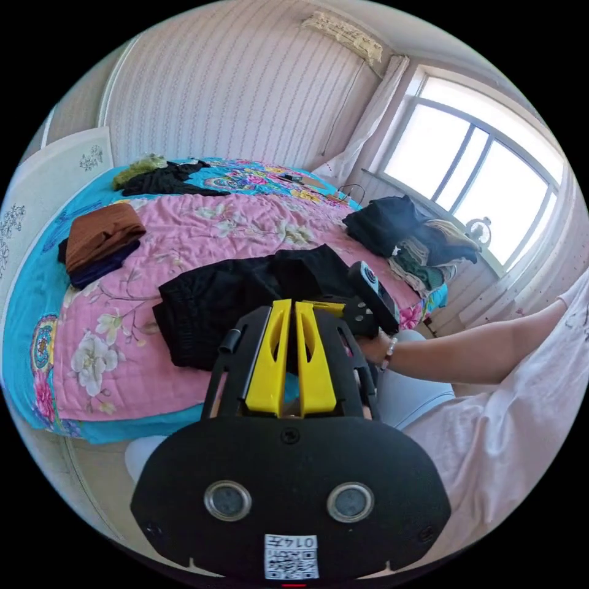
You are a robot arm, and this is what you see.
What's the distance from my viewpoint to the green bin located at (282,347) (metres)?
Not in view.

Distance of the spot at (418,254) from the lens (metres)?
0.744

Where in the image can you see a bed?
(202,227)

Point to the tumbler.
Tumbler not visible.

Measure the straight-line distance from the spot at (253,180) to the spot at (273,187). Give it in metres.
0.185

